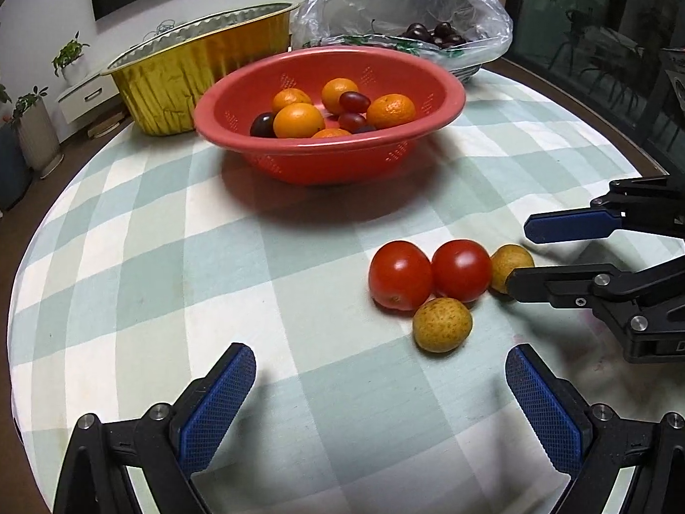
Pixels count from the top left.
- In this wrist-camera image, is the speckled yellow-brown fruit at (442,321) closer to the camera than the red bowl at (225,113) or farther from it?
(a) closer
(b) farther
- a
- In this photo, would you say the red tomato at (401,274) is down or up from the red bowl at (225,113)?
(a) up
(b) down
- b
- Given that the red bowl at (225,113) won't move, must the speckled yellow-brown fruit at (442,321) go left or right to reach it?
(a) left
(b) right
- a
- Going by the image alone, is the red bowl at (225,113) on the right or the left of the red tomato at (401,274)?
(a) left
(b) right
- a
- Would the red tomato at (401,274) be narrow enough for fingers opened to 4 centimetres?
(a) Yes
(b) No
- a
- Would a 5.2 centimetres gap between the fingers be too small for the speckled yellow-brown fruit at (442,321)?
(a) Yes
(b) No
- b
